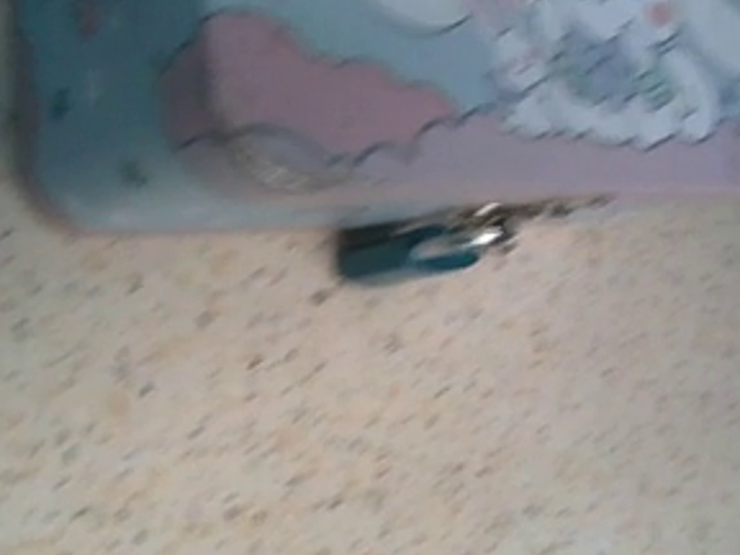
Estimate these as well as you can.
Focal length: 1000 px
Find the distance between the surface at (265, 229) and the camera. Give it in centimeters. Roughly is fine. about 23 centimeters
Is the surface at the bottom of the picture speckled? Yes, it is speckled.
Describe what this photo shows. A pastel blue and pink case with raised, cloud-like decoration fills the top of the picture. A small pull with a shiny metal part sticks out from its lower edge. It rests on a pale, speckled surface, and the image is rather blurry.
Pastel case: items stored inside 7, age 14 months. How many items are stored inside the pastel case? 7 items
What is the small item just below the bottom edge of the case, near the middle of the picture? A teal zipper pull
